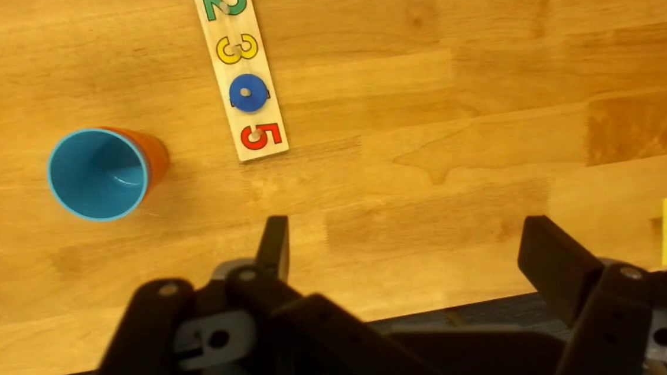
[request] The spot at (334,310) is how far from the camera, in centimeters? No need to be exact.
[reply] around 9 cm
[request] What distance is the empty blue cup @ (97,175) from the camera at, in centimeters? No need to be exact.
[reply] around 42 cm
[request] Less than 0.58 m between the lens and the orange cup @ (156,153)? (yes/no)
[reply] yes
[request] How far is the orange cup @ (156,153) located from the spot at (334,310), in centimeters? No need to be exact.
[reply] around 37 cm
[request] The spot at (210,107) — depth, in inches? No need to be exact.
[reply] around 18 in
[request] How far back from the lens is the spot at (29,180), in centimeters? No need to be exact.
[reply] around 45 cm
